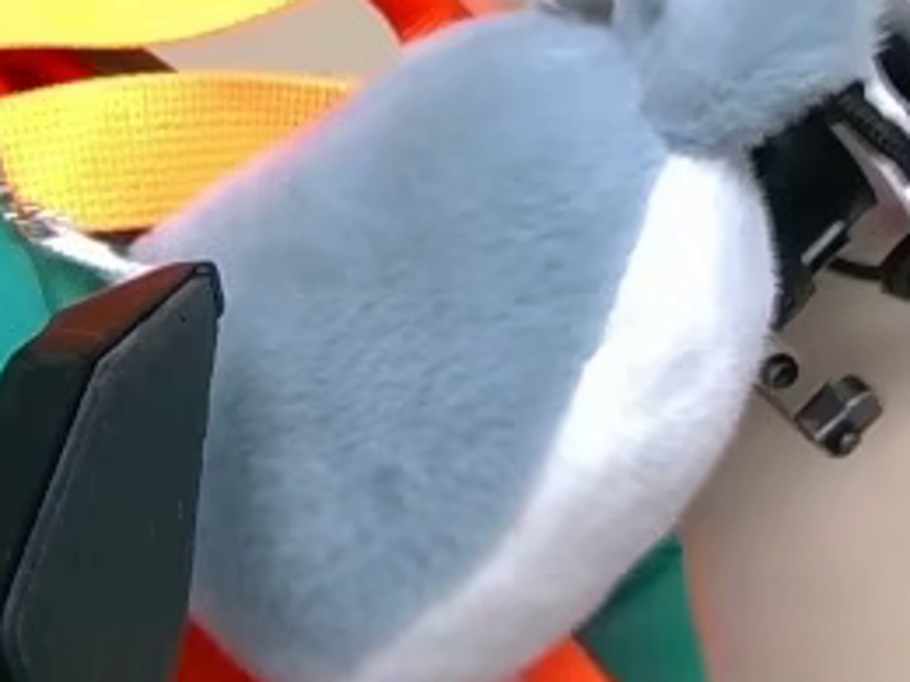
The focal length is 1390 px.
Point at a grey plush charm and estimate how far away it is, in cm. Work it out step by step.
Location: (449, 382)
Edge pixels: (378, 81), (687, 505)
Size in pixels = √((687 − 378)² + (505 − 81)²) = 525 px
Real size ≈ 5.9 cm
Depth = focal length × real size ÷ size in pixels = 1390 × 5.9 ÷ 525 = 15.6 cm
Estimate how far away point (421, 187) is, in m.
0.150
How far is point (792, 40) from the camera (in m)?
0.142
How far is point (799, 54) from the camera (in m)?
0.142
